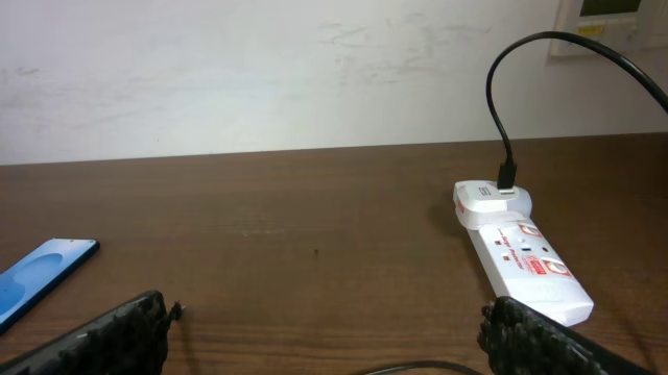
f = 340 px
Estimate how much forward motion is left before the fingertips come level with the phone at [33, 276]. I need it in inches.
About 8 inches.

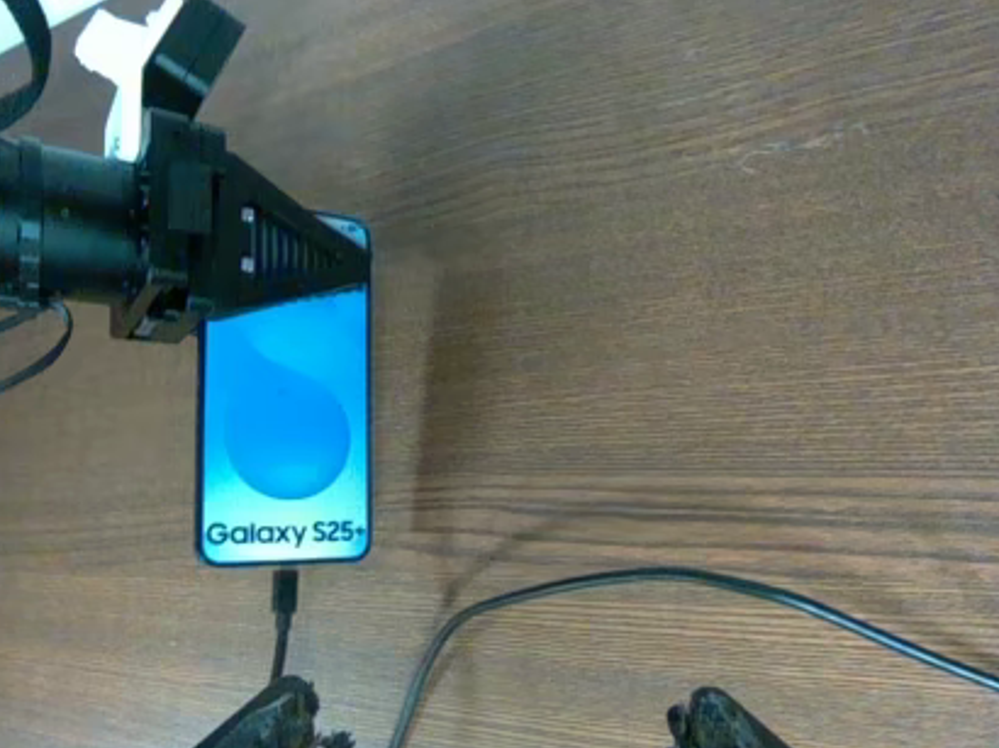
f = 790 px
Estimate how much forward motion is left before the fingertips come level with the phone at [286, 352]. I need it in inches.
About 10 inches.

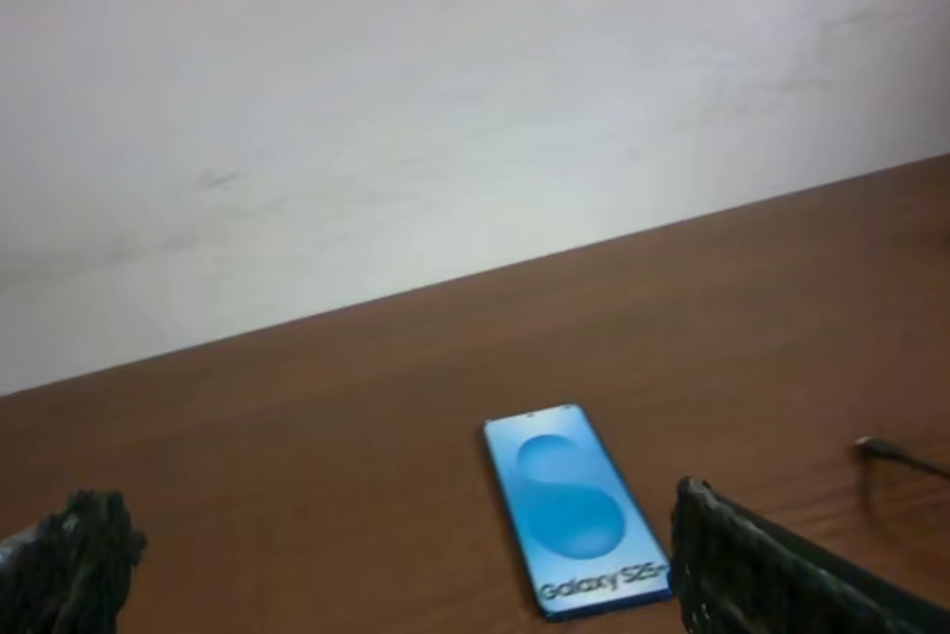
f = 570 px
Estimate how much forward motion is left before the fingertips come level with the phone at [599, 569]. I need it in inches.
About 6 inches.

